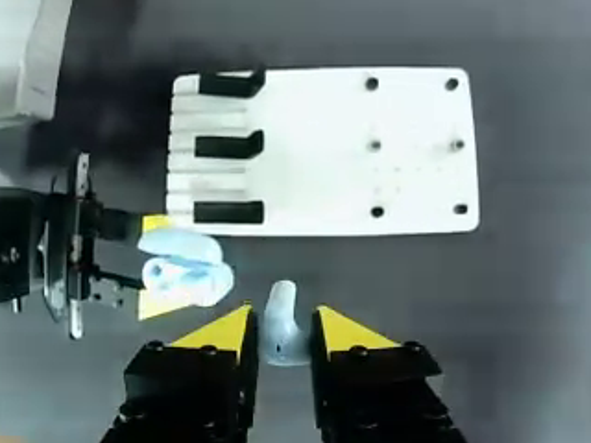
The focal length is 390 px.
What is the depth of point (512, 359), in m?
0.322
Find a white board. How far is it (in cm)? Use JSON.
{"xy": [366, 155], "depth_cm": 35.6}
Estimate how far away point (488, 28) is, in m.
0.368
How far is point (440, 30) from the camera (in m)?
0.373
